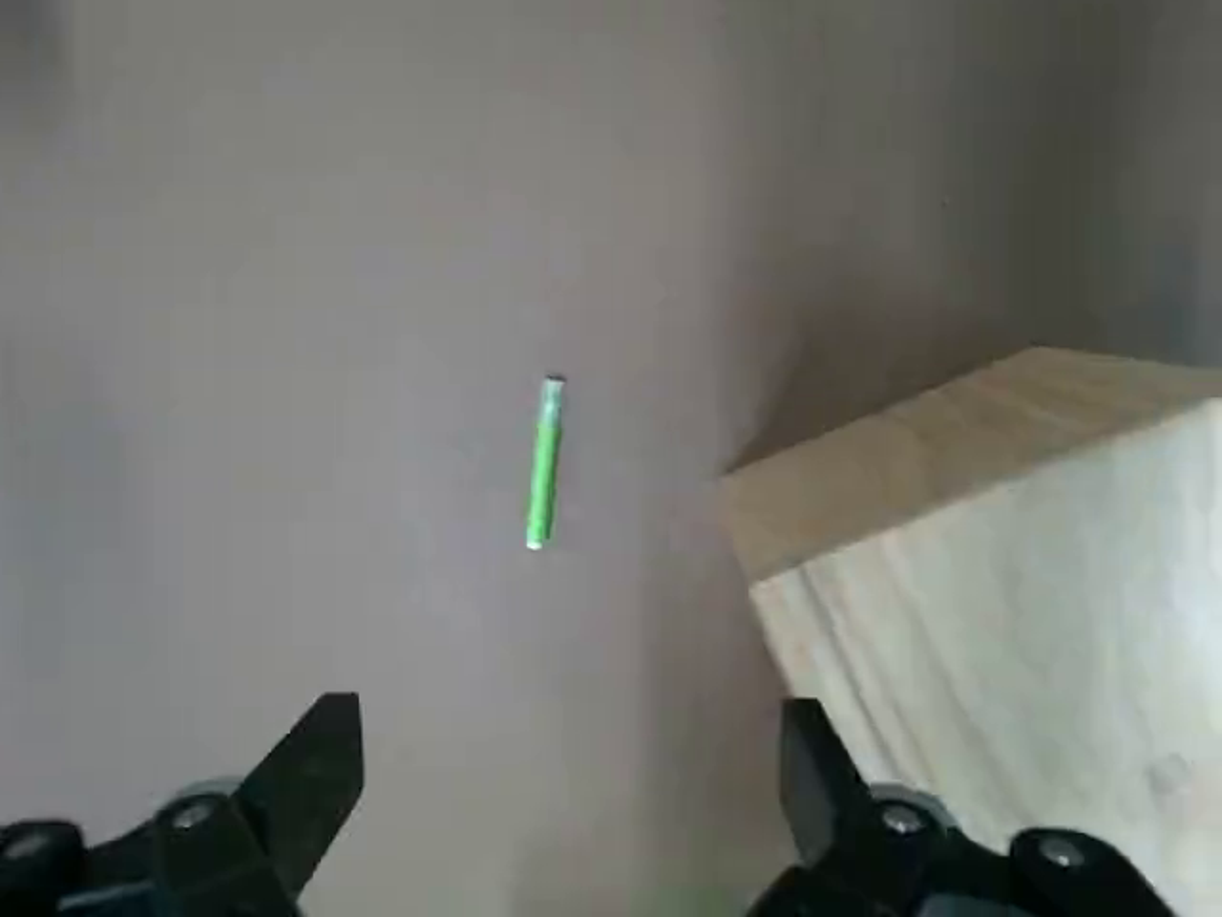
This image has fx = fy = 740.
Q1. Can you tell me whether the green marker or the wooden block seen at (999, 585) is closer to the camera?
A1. The wooden block

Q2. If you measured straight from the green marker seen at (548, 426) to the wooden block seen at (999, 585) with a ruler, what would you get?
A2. 324 mm

